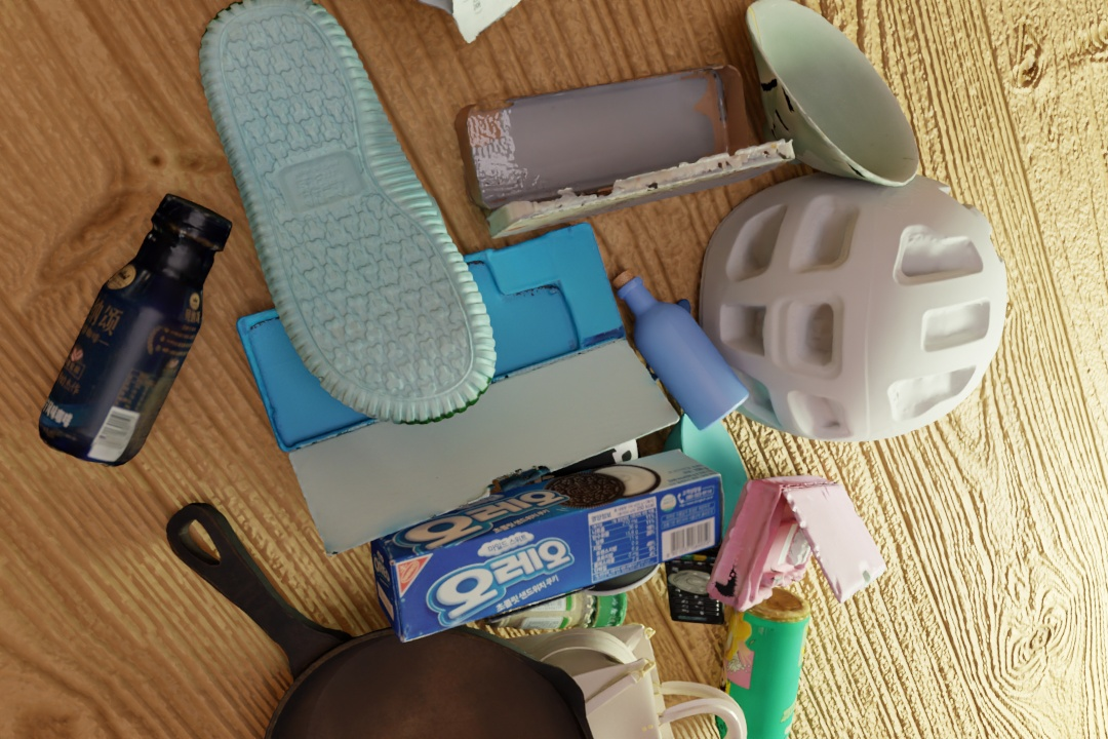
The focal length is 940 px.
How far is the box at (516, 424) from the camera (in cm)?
62.6
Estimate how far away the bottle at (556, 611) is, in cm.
72.2
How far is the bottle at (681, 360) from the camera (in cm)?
70.4
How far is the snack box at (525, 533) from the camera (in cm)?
60.7
